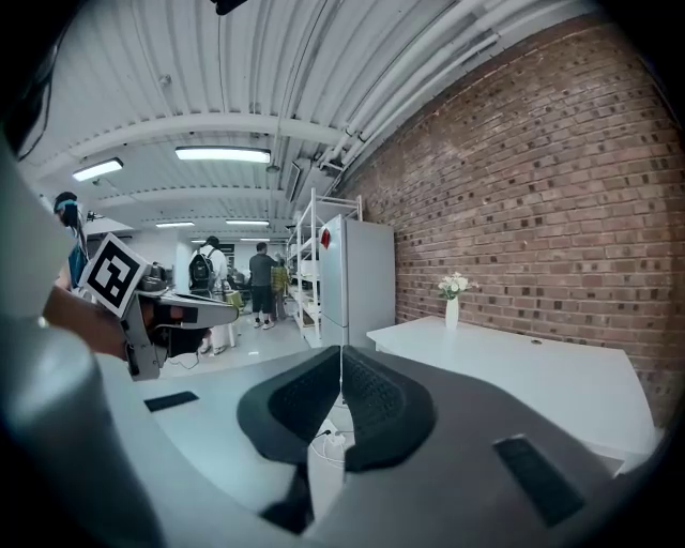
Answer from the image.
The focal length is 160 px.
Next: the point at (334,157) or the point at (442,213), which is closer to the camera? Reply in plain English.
Looks like the point at (442,213).
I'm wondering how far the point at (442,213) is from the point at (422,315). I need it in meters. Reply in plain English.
Best guess: 0.80 m.
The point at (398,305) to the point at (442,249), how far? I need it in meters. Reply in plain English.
0.66 m or so.
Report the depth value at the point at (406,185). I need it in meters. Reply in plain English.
1.33 m.
